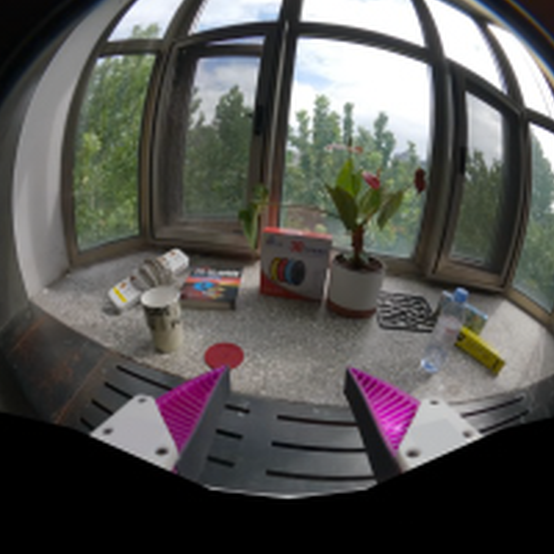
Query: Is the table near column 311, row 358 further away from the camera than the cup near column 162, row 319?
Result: yes
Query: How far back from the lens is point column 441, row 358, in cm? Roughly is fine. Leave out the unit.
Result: 44
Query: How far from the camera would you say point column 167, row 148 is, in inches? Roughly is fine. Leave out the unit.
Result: 36
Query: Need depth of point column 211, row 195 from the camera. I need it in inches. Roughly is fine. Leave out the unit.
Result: 40
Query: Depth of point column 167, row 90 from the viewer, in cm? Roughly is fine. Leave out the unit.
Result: 76
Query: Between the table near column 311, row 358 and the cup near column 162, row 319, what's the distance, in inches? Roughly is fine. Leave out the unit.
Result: 13
